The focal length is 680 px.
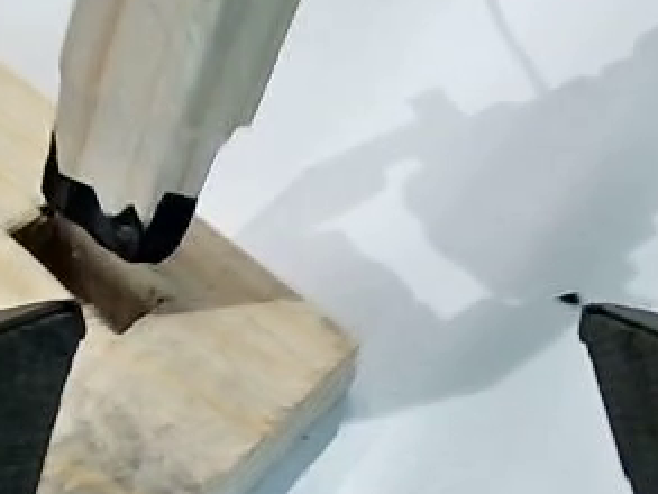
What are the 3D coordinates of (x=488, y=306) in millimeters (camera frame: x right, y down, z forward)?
(43, 16, 181)

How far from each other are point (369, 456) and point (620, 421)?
0.222 ft

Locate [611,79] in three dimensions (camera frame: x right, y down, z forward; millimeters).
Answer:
(103, -61, 252)

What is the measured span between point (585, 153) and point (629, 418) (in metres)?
0.157

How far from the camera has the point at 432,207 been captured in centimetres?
20.4

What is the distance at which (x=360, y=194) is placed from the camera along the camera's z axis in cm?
20.3

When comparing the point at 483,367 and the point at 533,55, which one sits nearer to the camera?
the point at 483,367

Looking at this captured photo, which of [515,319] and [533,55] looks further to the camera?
[533,55]

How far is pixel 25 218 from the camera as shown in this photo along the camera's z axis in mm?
145

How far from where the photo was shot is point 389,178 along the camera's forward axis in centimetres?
20.9

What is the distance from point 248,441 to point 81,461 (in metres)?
0.028

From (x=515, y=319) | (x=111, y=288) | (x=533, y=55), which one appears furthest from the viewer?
(x=533, y=55)

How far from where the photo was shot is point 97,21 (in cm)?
10.6

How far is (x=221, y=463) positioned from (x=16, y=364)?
4.7cm

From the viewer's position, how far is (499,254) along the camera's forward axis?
0.194 m

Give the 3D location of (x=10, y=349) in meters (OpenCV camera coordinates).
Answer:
(-0.038, 0.012, 0.080)

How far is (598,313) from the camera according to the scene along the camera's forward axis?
96 mm

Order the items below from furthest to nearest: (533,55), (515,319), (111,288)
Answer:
(533,55)
(515,319)
(111,288)

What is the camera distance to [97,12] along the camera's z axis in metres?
0.105

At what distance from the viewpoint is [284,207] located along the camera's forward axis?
7.65 inches

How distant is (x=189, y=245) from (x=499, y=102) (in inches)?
5.42
